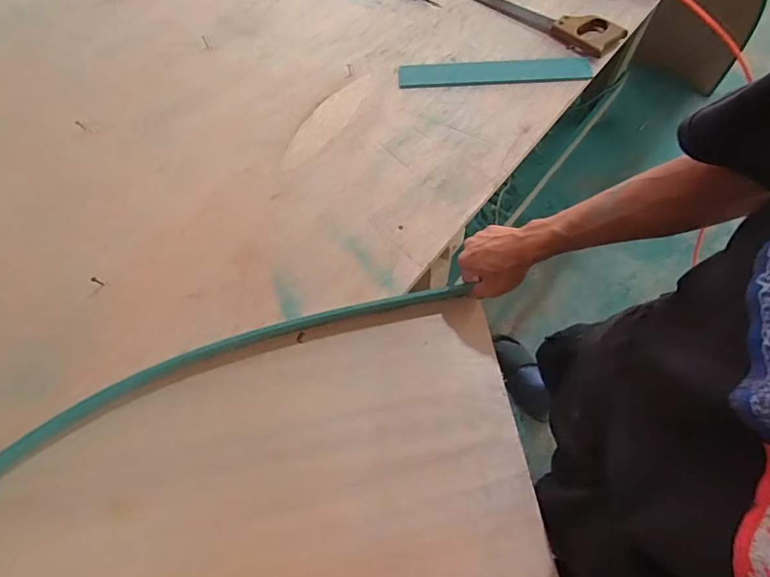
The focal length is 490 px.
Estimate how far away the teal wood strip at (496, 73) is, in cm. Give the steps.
Opposite edges: (397, 78), (593, 68)
Actual span ≈ 36.9 cm
Span in the image = √((593 - 397)² + (78 - 68)²) = 196 px
Distance = focal length · actual span / span in the image = 490 · 36.9 / 196 = 92.2 cm
